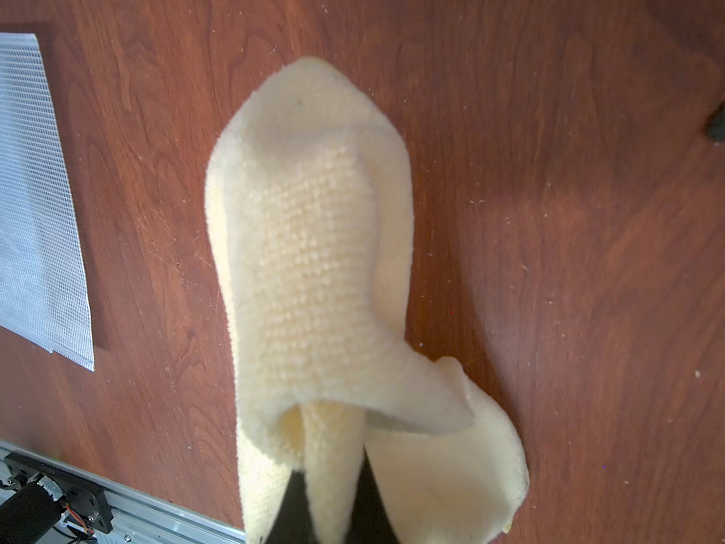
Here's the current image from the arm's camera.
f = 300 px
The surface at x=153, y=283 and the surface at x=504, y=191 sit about twenty-four centimetres from each other.
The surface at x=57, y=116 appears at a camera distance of twenty centimetres.
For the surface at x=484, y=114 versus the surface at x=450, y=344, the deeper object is the surface at x=450, y=344.
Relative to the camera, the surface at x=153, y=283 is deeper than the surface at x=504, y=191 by eight centimetres.
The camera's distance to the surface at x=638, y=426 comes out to sixteen centimetres.
